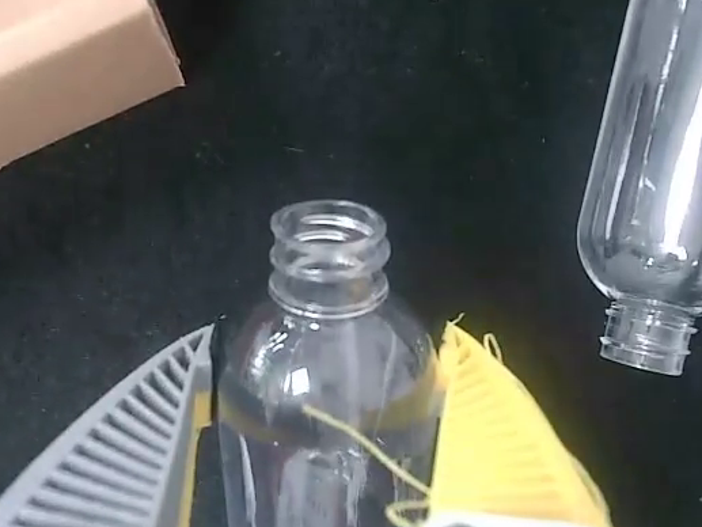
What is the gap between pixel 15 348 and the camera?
0.611ft

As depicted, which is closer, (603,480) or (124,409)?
(124,409)

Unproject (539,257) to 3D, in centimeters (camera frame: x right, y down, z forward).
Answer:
(5.9, -0.2, 19.4)

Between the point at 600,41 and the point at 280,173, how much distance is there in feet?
0.371

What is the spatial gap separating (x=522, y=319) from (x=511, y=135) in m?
0.059

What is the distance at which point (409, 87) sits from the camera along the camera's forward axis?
0.661 ft

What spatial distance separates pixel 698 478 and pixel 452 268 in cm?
9.3

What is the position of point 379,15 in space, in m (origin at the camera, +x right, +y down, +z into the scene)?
(0.009, -0.082, 0.205)

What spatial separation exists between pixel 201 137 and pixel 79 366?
0.081 metres

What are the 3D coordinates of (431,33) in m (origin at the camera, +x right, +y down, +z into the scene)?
(0.026, -0.076, 0.205)

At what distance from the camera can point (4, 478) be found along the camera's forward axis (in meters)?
0.180

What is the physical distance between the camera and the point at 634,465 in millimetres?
185

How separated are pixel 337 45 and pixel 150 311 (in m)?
0.106

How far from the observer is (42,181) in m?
0.193

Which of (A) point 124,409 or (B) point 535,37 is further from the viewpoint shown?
(B) point 535,37

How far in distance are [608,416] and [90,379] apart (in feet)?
0.515

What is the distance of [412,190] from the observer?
196 millimetres

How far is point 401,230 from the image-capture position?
194mm

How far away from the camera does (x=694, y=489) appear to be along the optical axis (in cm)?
18.4

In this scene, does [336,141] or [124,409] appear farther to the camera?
[336,141]

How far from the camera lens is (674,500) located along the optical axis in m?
0.183
